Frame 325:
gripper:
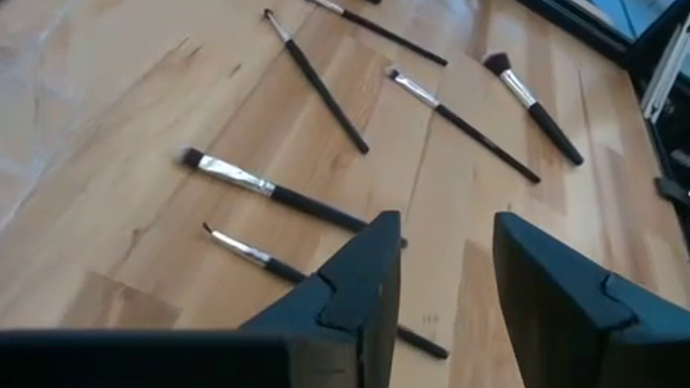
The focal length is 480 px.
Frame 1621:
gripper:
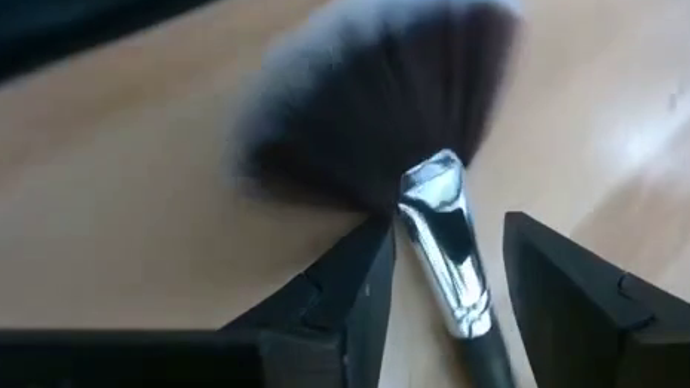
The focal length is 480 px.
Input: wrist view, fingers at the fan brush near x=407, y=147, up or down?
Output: The answer is up.
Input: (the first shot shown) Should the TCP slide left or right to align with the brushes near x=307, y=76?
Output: Hmm, left.
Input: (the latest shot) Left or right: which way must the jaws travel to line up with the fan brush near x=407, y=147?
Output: My answer: left.
